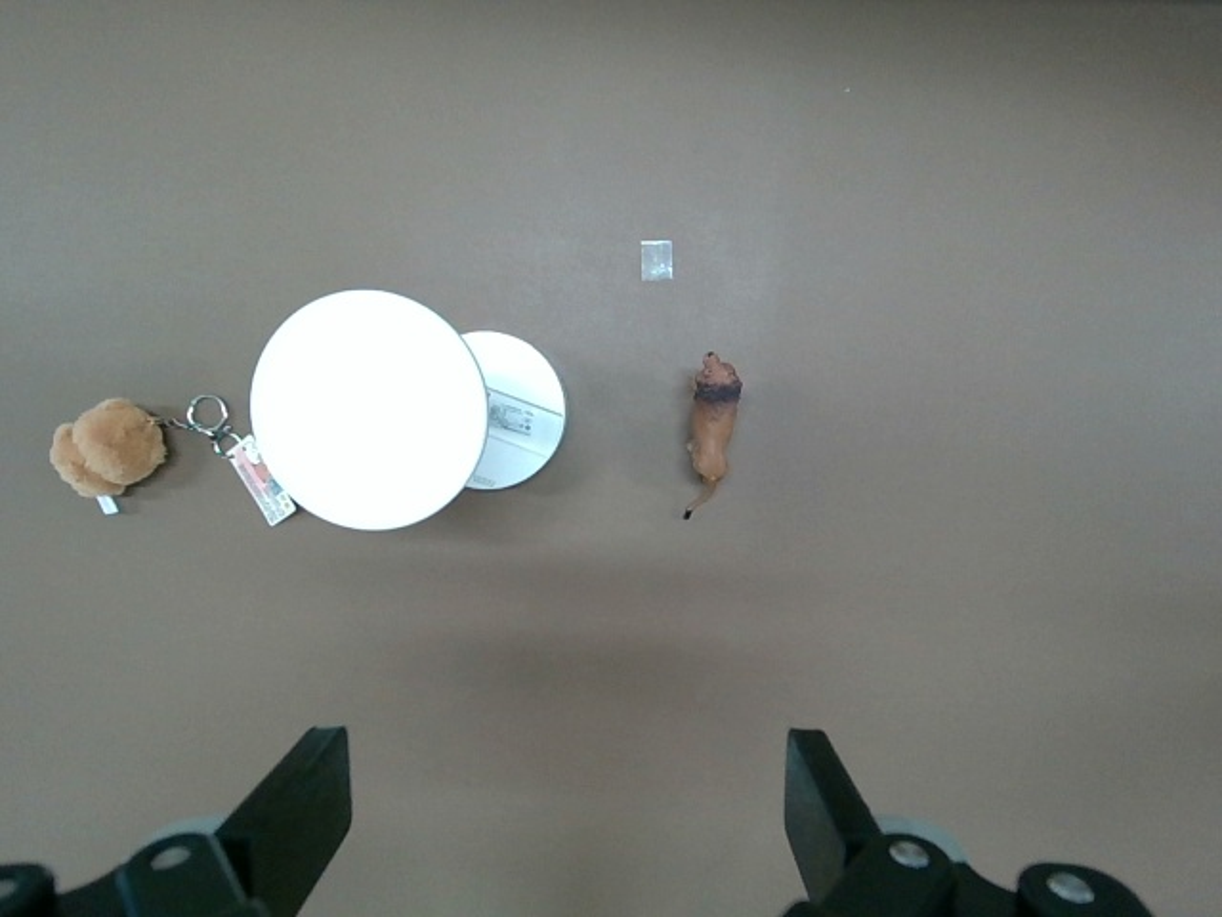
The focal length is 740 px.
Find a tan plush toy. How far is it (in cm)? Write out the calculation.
Pixel: (111, 447)
Endpoints: (86, 410), (128, 483)
Size in the image = √((128 − 86)² + (483 − 410)²) = 84 px
Real size ≈ 6.0 cm
Distance from the camera = focal length × real size ÷ size in the image = 740 × 6.0 ÷ 84 = 52.9 cm
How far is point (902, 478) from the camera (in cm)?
59.0
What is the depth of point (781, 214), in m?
0.568
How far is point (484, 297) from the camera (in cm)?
57.2
